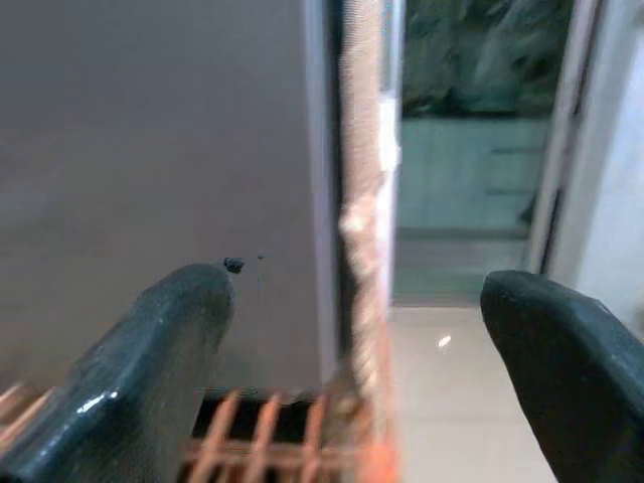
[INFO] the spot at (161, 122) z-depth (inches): 11.6
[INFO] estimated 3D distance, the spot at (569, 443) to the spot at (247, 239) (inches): 11.2
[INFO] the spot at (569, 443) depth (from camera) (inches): 2.8
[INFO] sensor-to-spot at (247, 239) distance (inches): 13.1
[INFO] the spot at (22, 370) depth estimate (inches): 16.0
